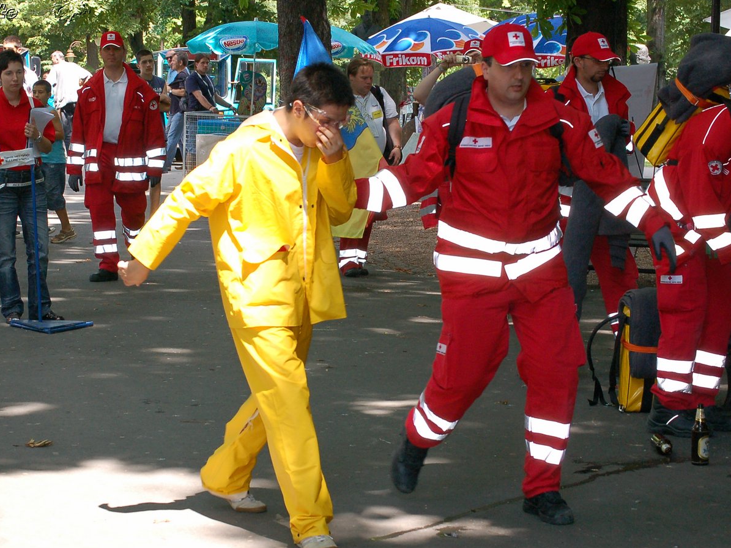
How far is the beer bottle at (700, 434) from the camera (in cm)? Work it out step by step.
Edges: (700, 404), (700, 465)
True span ≈ 30.6 cm
Apparent span = 465 - 404 = 61 px
Focal length ≈ 1130 px
Depth = focal length * true span / apparent span = 1130 * 30.6 / 61 = 566.9 cm
